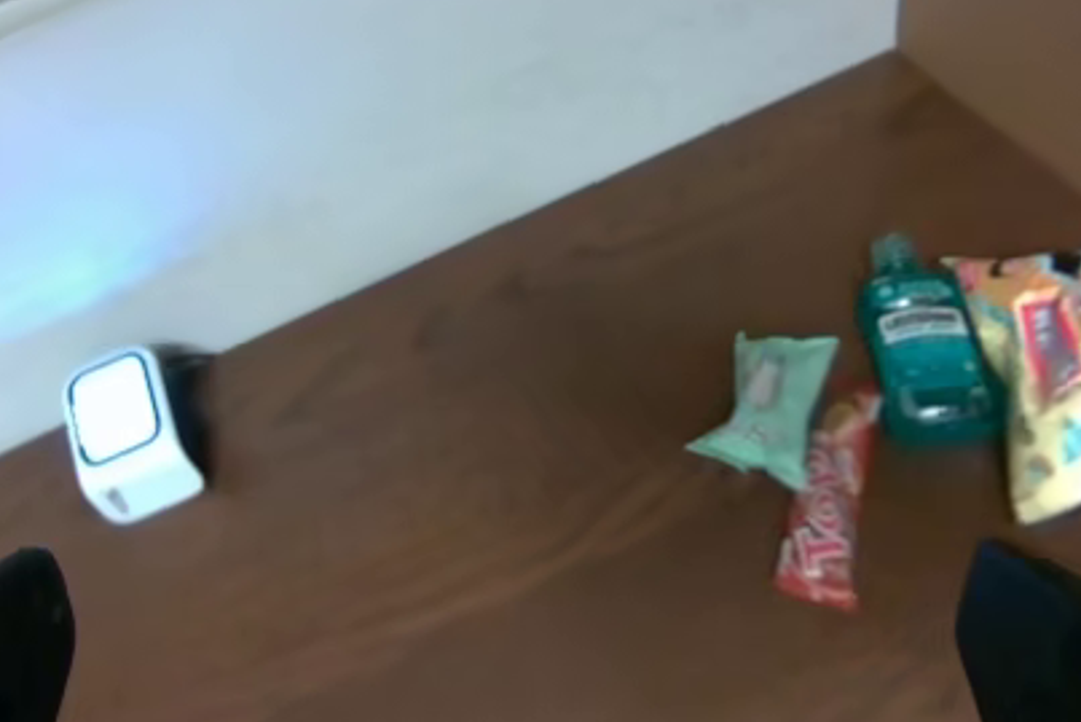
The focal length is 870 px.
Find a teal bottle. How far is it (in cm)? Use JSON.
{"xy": [926, 361], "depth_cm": 62.0}
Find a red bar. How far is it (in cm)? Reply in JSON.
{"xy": [827, 532], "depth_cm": 57.7}
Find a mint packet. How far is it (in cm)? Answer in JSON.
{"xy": [763, 409], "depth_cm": 63.2}
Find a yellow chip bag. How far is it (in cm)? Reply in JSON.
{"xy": [1060, 377], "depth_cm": 55.2}
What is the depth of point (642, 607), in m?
0.599
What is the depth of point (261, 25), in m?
0.648
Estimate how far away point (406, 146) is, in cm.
76.2
